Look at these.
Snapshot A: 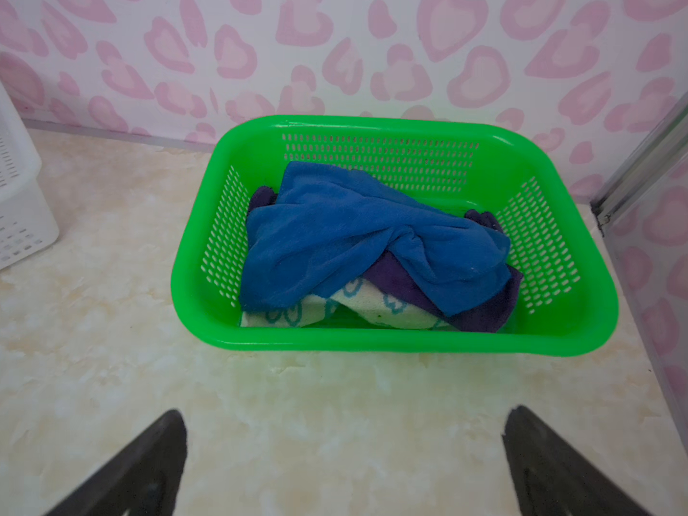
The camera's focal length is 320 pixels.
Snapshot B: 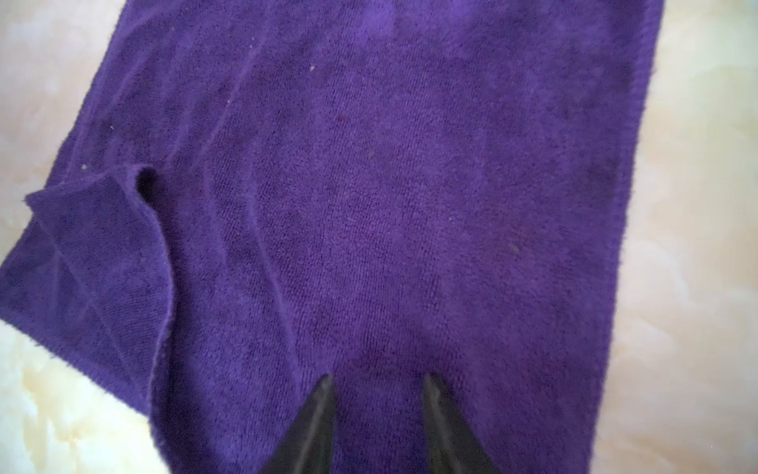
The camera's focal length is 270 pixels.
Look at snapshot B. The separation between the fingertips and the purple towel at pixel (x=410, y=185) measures 7.5 centimeters.
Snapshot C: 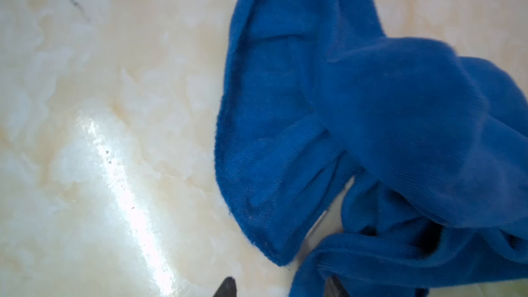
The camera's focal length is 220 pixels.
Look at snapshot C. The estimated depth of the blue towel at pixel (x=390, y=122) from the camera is 11.3 centimeters.
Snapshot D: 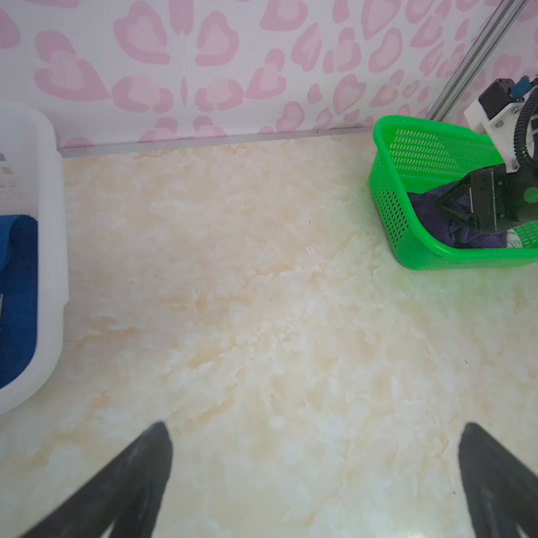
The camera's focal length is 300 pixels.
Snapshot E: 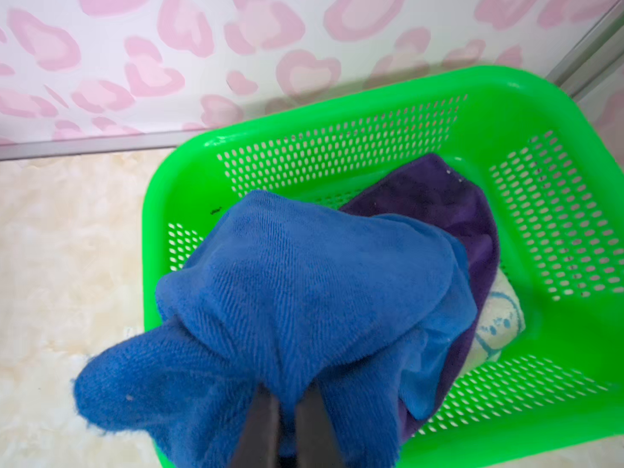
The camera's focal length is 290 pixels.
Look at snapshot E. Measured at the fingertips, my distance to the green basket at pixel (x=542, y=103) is 30.4 centimeters.
